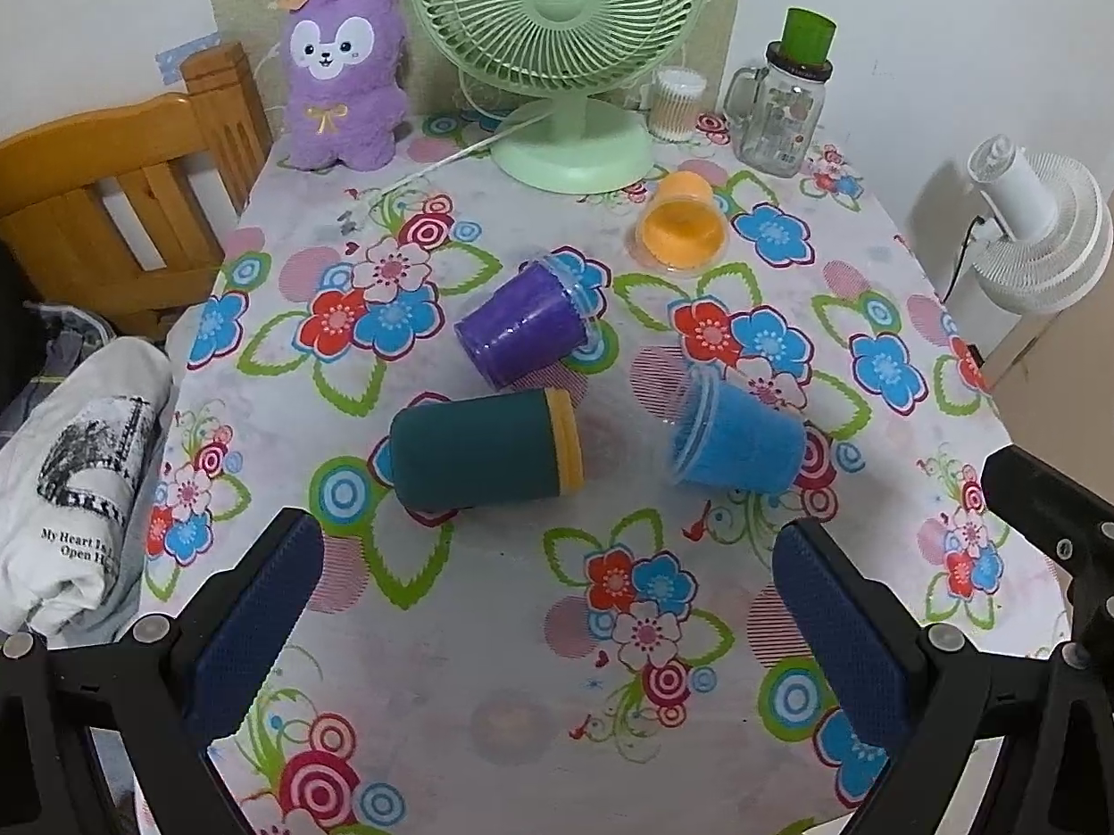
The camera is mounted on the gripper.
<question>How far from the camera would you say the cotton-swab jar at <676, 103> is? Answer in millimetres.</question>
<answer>~544 millimetres</answer>
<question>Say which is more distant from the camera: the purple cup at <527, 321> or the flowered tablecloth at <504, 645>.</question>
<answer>the purple cup</answer>
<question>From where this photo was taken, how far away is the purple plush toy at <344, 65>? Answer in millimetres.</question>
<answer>~456 millimetres</answer>
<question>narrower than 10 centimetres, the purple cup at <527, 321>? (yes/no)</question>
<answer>yes</answer>
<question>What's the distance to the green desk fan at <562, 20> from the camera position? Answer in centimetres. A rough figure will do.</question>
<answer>~34 centimetres</answer>
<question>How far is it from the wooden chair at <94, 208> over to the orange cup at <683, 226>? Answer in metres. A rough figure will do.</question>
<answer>~0.78 metres</answer>
